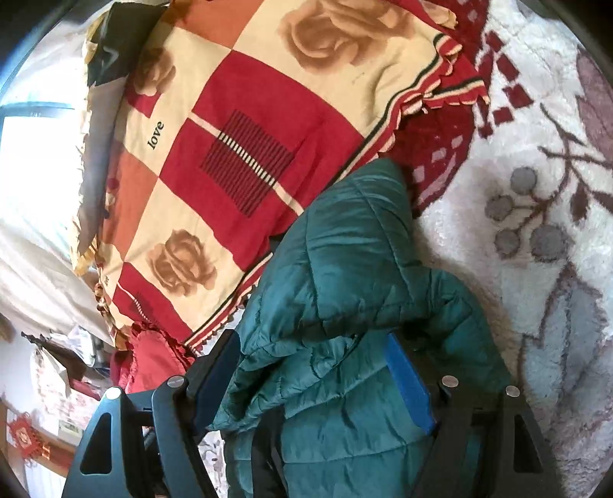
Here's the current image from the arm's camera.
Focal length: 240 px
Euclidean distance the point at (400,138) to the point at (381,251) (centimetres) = 18.4
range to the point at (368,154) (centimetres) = 25.4
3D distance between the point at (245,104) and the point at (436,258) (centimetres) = 32.1
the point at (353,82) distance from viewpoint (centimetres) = 21.4
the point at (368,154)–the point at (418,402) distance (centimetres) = 26.6
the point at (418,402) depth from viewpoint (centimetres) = 7.2
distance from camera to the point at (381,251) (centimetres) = 13.7
